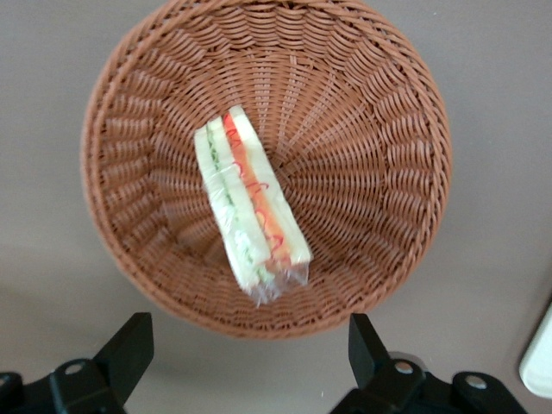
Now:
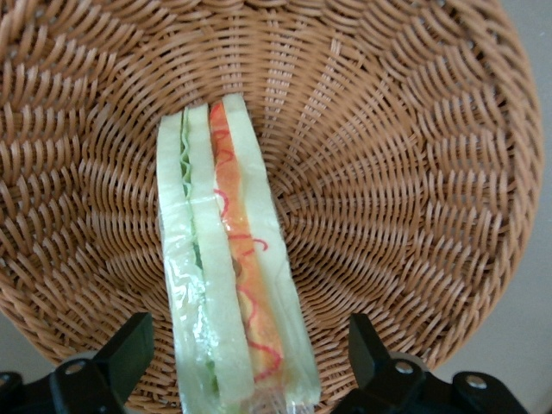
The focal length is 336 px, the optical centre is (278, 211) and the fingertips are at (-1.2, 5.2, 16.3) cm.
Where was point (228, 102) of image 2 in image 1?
[232, 111]
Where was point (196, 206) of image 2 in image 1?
[224, 173]
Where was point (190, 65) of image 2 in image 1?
[205, 94]
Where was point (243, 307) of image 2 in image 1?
[259, 219]
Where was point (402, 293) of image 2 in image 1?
[385, 219]
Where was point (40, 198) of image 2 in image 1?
[132, 199]
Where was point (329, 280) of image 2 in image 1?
[330, 220]
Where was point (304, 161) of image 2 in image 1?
[291, 138]
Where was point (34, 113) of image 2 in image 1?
[122, 146]
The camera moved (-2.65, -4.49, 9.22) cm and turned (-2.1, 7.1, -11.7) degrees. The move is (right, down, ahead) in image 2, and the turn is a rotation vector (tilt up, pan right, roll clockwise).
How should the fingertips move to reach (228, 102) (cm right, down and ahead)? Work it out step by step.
In image 1: (232, 111)
Lens distortion: small
With the camera's turn undone = (232, 111) rotated by (2.1, -7.1, 11.7) degrees = (212, 83)
Shift in y = 83 - 102 = -19 px
Pixels from centre = 83 - 211 = -128 px
Depth = (focal length * move down - pixels from centre * move ahead) / shift = (336 * (-4.49) - (-128) * 9.22) / (-19) = (-1508.64 - (-1180.16)) / (-19) = -328.48 / (-19) = 17.3 cm
Right of the camera = (x - centre x) * depth / focal length = (228 - 278) * 17.3 / 336 = -2.6 cm
Down from the camera = (y - centre y) * depth / focal length = (102 - 211) * 17.3 / 336 = -5.6 cm
From the fingertips = (right, down, depth) - fingertips = (-2.6, -5.6, 17.3) - (-1.2, 5.2, 16.3) = (-1.4, -10.8, 1.0) cm
Between the fingers? no
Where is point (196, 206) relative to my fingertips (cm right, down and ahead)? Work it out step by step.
In image 1: (224, 173)
Lens distortion: small
With the camera's turn undone = (224, 173) rotated by (2.1, -7.1, 11.7) degrees = (191, 145)
Shift in y = 145 - 206 = -61 px
Pixels from centre = 145 - 211 = -66 px
Depth = (focal length * move down - pixels from centre * move ahead) / shift = (336 * (-4.49) - (-66) * 9.22) / (-61) = (-1508.64 - (-608.52)) / (-61) = -900.12 / (-61) = 14.8 cm
Right of the camera = (x - centre x) * depth / focal length = (196 - 278) * 14.8 / 336 = -3.6 cm
Down from the camera = (y - centre y) * depth / focal length = (206 - 211) * 14.8 / 336 = -0.2 cm
From the fingertips = (right, down, depth) - fingertips = (-3.6, -0.2, 14.8) - (-1.2, 5.2, 16.3) = (-2.4, -5.4, -1.5) cm
Between the fingers? no
